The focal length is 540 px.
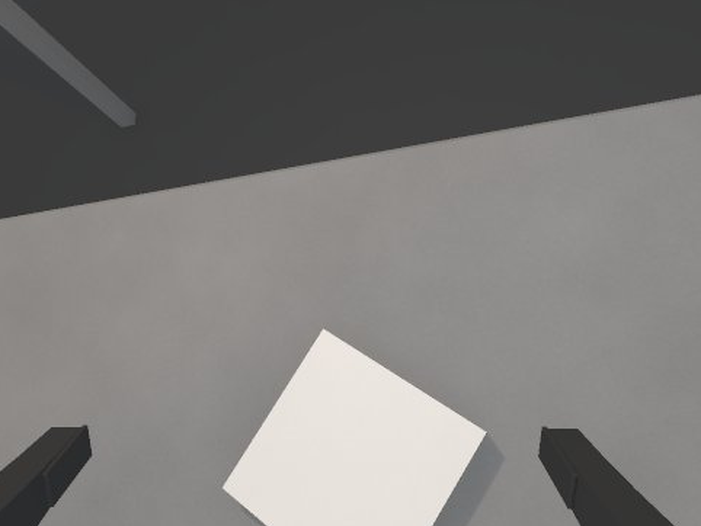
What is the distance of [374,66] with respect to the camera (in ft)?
4.07

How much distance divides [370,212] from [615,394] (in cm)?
7.6

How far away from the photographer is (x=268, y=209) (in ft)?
0.52

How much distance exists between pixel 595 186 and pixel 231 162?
3.909ft

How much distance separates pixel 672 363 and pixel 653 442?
0.02m

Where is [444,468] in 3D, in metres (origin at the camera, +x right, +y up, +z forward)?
(0.021, -0.046, 0.120)

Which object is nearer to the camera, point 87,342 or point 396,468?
point 396,468

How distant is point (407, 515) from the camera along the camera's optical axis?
0.389ft

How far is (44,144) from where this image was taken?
143.1 centimetres

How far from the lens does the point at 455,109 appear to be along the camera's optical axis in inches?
45.43

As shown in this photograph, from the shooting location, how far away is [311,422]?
13.0cm

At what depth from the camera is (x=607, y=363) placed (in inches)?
4.88

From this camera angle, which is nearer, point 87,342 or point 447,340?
point 447,340

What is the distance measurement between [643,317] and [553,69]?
3.738ft

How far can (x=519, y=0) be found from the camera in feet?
3.93

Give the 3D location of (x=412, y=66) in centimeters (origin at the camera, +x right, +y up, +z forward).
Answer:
(13.8, 44.1, 121.6)
